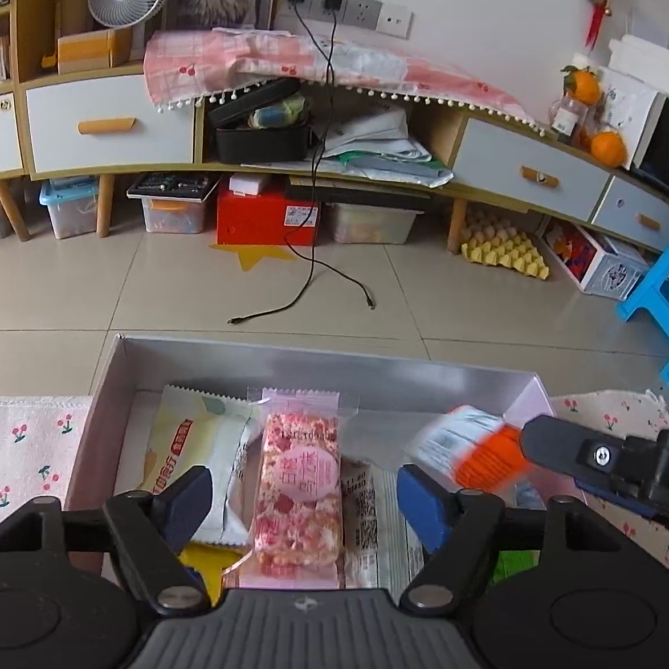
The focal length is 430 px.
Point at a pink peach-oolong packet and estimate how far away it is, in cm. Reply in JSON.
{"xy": [296, 528], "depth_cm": 16.2}
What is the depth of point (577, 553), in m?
0.063
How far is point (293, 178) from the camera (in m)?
0.818
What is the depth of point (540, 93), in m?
0.875
